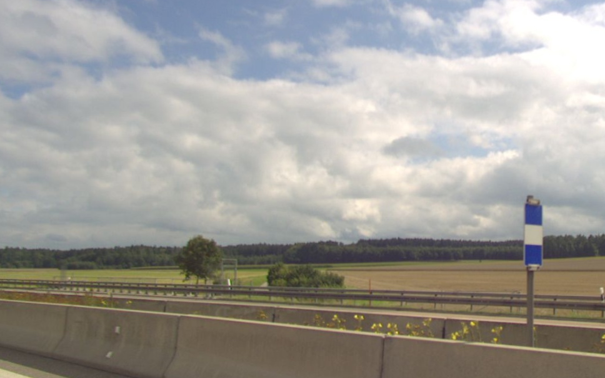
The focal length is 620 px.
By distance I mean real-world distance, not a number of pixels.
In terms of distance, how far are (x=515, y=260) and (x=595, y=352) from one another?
183 cm

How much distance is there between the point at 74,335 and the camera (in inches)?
405

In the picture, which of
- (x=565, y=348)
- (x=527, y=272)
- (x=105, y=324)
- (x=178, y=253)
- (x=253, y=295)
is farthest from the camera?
(x=178, y=253)

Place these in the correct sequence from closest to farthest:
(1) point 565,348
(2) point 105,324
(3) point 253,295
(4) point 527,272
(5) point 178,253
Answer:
(4) point 527,272
(1) point 565,348
(2) point 105,324
(3) point 253,295
(5) point 178,253

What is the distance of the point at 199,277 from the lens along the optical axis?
8121 centimetres

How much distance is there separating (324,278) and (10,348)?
60.6 meters

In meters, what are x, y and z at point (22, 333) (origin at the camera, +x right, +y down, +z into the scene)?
(-4.91, 2.55, 11.97)

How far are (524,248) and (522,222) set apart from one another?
0.23 meters

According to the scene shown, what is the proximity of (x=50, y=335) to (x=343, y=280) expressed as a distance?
59999 mm

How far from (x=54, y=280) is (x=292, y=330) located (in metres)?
59.6

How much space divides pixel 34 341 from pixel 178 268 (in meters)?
70.9

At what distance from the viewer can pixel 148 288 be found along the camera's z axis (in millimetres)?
47227

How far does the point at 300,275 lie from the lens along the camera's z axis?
7718cm

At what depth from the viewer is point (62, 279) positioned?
62005 mm

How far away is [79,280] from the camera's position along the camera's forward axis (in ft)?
194

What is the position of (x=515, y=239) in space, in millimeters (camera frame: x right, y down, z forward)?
(1868, 419, 5222)

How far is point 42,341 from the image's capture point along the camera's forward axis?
11173 mm

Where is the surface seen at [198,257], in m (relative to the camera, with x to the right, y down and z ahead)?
(-12.73, 8.49, 81.96)

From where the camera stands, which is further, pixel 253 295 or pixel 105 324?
pixel 253 295

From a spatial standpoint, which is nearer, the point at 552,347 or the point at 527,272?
the point at 527,272

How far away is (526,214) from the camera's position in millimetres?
5226

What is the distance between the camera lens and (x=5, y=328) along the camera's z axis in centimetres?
1264
